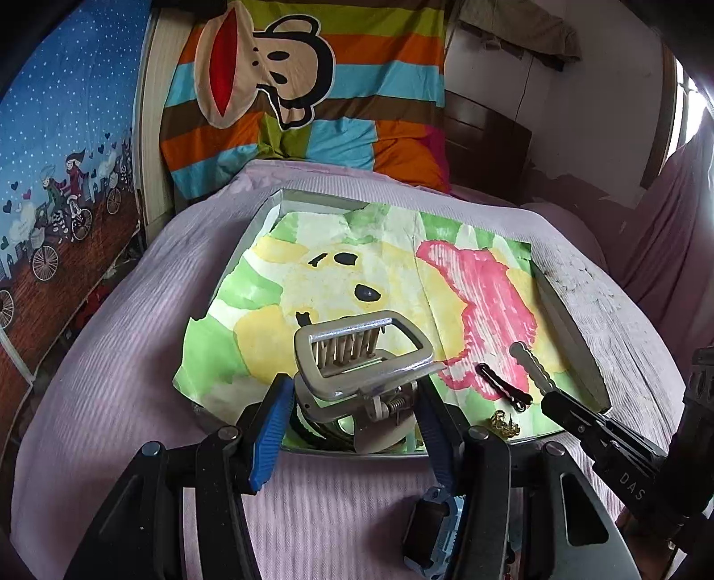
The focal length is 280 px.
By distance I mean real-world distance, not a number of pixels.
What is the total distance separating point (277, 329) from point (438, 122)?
1414 mm

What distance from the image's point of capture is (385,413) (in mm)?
103

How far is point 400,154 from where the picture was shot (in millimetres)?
1007

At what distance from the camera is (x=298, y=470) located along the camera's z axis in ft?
0.413

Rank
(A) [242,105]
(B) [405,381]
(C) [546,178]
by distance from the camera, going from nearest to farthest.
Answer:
1. (B) [405,381]
2. (A) [242,105]
3. (C) [546,178]

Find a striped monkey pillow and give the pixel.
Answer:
[304,89]

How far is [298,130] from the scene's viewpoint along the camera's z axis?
944 millimetres

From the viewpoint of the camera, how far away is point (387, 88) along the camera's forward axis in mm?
942

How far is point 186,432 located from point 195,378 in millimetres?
37

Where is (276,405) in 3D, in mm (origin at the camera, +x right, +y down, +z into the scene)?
(-27, 34, 92)

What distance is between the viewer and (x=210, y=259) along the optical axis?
21.0 cm

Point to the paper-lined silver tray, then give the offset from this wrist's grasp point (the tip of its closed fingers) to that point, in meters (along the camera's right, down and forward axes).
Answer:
(497, 305), offset (0.161, -0.041, 0.145)

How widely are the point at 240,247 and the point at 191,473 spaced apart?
167mm

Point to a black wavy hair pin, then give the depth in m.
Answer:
(502, 386), 0.195 m

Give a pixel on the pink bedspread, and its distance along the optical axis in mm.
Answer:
(134,357), 125 mm

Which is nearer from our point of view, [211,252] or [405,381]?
[405,381]

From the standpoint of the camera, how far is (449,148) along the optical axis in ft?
4.143

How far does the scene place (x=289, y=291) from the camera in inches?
8.27

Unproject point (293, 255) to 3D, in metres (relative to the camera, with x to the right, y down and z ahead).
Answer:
(-0.053, -0.051, 0.241)

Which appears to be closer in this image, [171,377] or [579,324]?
[171,377]

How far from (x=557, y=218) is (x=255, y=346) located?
122.6 centimetres
